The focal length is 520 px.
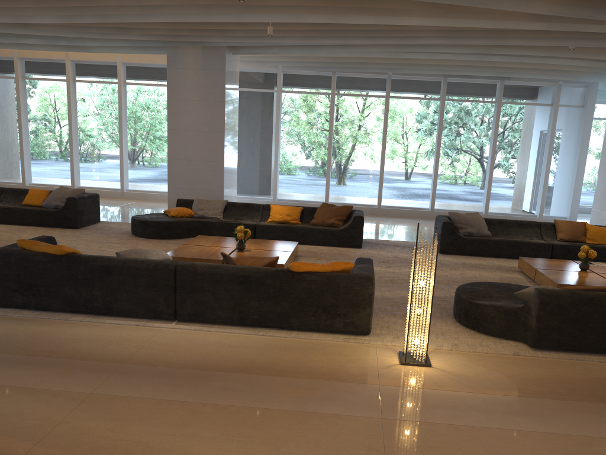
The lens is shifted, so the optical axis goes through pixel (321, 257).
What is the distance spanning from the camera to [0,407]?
3.38 meters

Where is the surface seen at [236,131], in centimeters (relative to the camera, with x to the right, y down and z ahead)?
(-197, -293, 1221)

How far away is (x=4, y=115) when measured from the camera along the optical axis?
14.1 m

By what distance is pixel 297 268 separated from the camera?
4838 millimetres

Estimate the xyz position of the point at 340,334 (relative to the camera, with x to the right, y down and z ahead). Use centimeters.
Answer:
(18, 72, 497)

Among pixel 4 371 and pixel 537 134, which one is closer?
pixel 4 371

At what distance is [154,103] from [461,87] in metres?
7.91

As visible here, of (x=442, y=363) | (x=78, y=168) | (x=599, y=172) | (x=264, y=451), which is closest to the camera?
(x=264, y=451)

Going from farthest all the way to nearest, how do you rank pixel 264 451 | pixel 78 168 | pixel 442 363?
pixel 78 168
pixel 442 363
pixel 264 451

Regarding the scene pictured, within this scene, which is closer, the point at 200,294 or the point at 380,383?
the point at 380,383

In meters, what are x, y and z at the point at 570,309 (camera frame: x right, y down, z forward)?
(2.23, 0.46, 4.70)

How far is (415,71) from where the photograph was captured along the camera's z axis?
12427mm

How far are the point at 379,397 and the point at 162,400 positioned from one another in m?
1.52

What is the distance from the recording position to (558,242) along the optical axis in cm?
917

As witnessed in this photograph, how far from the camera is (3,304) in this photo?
5.13 m

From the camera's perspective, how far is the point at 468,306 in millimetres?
5275

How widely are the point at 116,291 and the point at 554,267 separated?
19.1 ft

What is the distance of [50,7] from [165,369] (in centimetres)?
753

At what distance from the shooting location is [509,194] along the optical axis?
1361 centimetres

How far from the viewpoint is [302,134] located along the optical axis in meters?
13.7

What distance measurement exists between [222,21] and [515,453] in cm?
736

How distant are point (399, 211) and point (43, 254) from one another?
991cm
